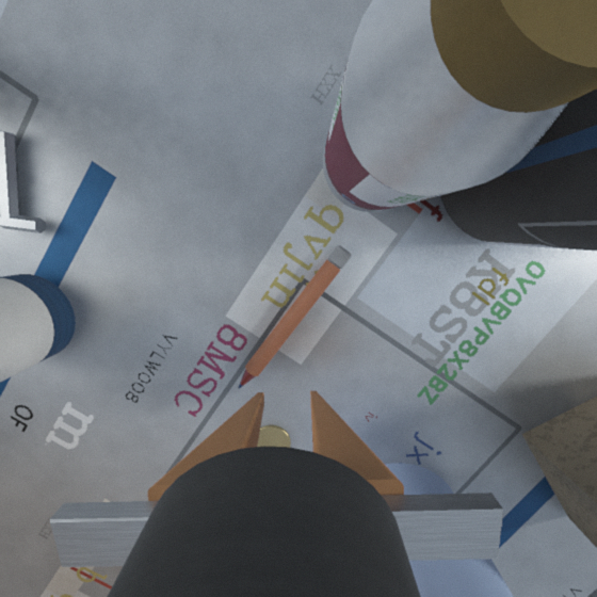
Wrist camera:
Given the bottle seen at column 438, row 87 and the hex key seen at column 12, row 190, the farther one from the lens is the hex key.
The image puts the pen seen at column 295, row 313 at a depth of 0.155 m.
In this image, the depth of the coin seen at column 273, row 436 is roughly 0.177 m.
The distance separating the hex key seen at column 12, row 190 and pixel column 184, row 195 is roughly 0.080 m.
